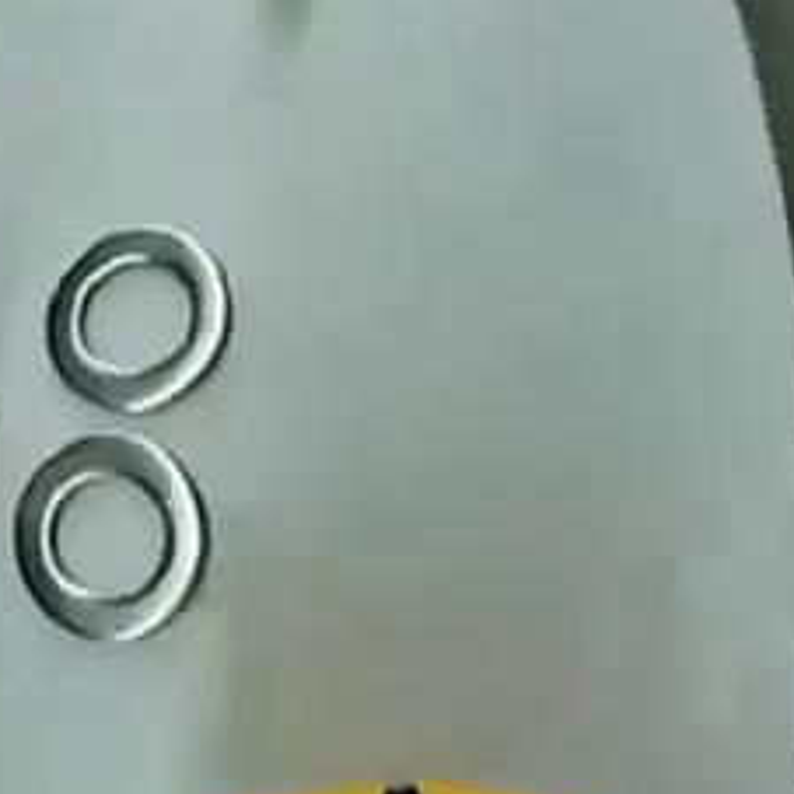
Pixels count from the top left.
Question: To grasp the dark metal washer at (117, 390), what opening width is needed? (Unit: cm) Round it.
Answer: That'd be about 4 centimetres.

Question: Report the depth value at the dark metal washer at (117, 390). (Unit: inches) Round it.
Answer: That's 5 inches.

